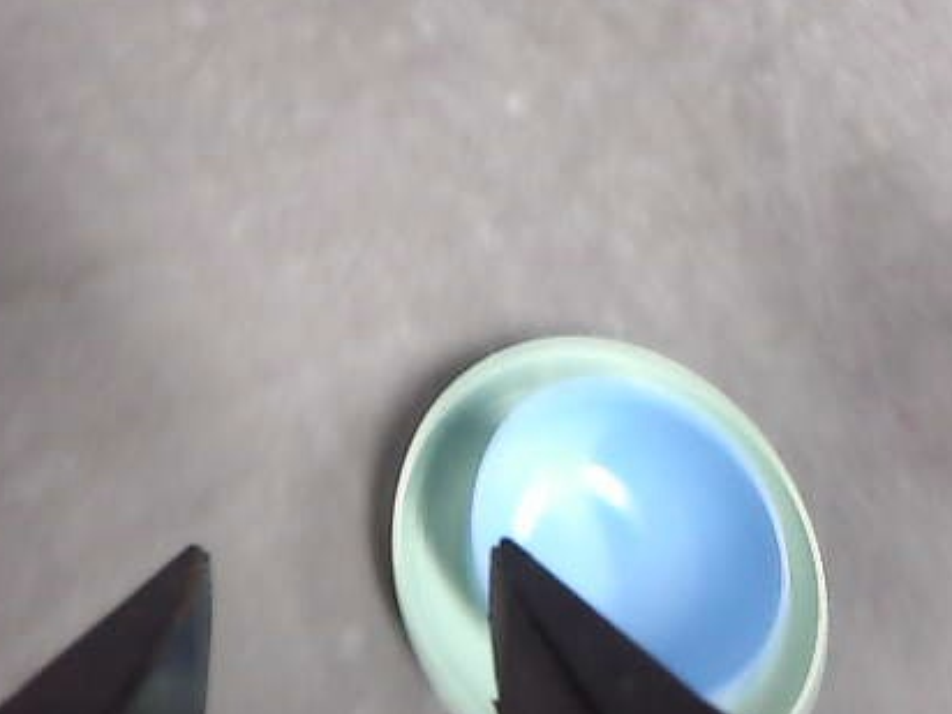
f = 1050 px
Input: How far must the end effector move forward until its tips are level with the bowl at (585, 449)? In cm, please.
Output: about 32.6 cm
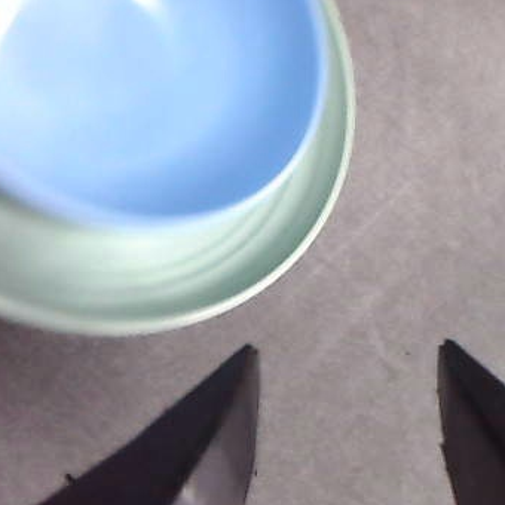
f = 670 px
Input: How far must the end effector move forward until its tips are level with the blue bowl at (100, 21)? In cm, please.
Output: about 16.0 cm
